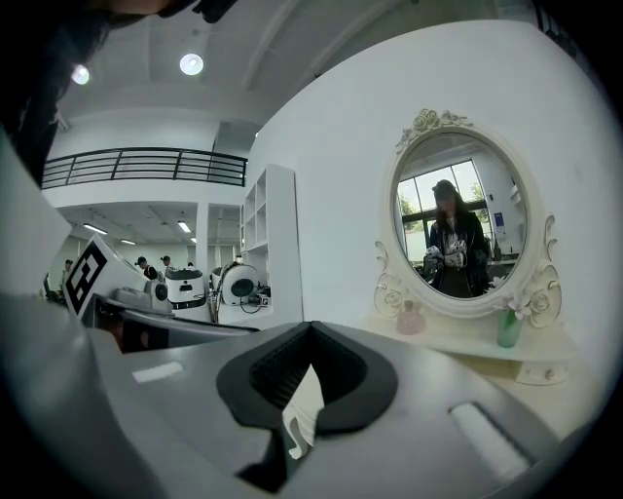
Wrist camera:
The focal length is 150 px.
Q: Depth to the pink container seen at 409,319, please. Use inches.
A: Around 16.9 in.
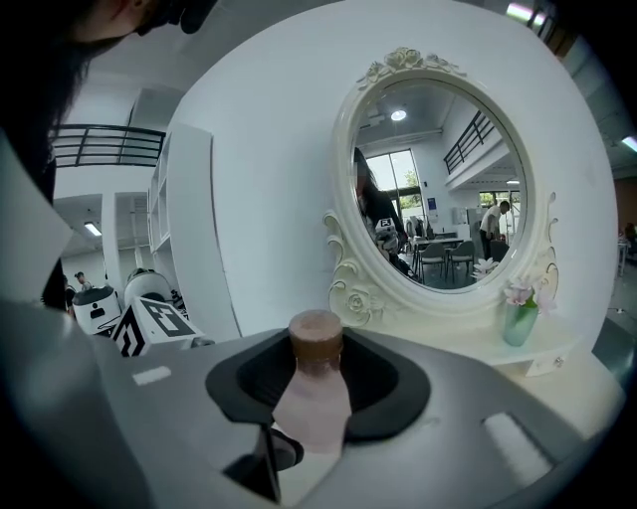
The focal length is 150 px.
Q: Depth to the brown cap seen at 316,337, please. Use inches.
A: Around 3.5 in.
